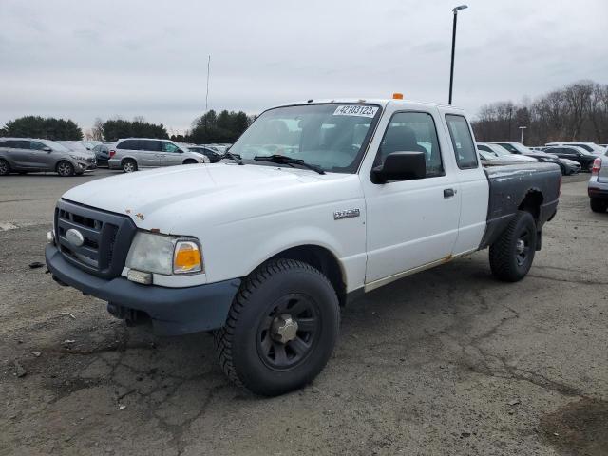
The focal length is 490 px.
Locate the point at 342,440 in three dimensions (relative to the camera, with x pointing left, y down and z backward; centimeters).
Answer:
(-21, 114, -263)

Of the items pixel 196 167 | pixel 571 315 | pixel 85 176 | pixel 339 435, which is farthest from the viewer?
pixel 85 176

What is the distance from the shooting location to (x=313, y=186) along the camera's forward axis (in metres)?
3.09

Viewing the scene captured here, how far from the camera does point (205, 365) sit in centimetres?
346

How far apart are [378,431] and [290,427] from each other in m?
0.49

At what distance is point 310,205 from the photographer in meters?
3.02

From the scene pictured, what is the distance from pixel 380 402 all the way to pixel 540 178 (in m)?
3.74

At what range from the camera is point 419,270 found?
4.07m

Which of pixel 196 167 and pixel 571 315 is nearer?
pixel 196 167

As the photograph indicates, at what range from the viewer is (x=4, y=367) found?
3.35m

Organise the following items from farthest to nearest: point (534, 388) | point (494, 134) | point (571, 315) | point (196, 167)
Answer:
point (494, 134), point (571, 315), point (196, 167), point (534, 388)

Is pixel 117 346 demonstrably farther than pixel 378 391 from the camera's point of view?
Yes

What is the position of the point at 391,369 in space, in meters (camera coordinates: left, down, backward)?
(-0.62, 0.99, -3.44)

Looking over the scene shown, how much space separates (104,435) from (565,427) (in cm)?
256

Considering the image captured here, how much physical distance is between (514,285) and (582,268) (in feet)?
4.54

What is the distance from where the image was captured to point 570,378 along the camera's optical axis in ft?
10.9

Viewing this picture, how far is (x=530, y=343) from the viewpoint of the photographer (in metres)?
3.89

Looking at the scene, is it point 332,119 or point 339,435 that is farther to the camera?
point 332,119

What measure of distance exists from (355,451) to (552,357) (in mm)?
1933

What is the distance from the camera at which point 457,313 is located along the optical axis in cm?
457

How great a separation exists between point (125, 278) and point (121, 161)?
68.5 feet

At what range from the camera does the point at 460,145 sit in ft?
14.8

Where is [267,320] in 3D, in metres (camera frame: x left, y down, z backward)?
(0.22, 0.55, -2.88)
